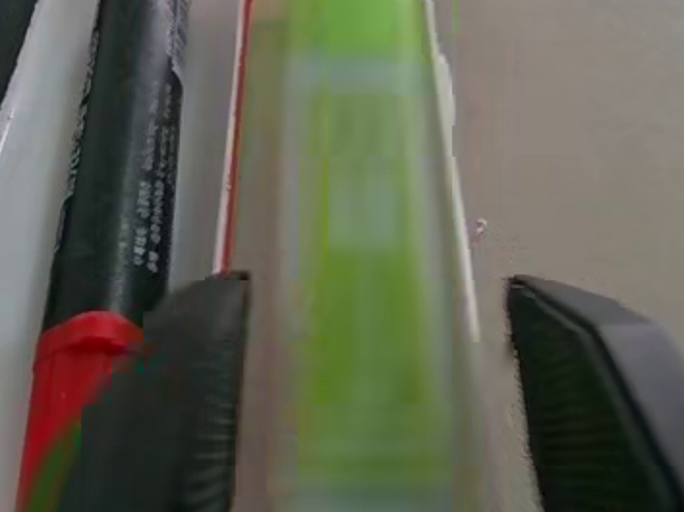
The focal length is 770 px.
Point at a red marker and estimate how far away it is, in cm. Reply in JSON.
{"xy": [122, 151], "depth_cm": 12.5}
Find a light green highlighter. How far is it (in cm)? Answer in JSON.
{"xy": [364, 228], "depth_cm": 11.8}
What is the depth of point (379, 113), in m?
0.131
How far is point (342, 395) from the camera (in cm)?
10.3
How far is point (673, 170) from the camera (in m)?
0.152
